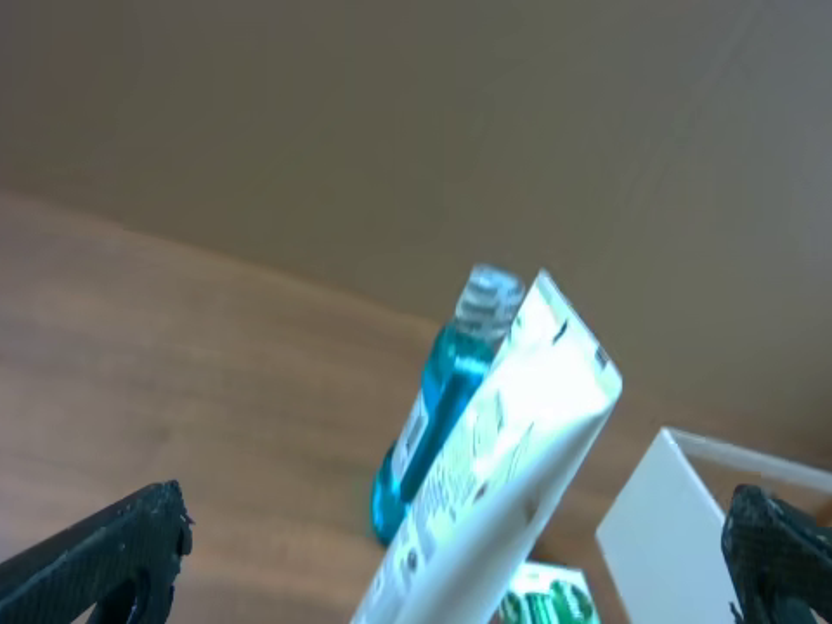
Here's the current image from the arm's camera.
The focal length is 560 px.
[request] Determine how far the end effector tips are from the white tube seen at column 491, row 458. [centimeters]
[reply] 7.9 centimetres
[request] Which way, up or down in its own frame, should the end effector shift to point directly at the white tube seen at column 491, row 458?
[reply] down
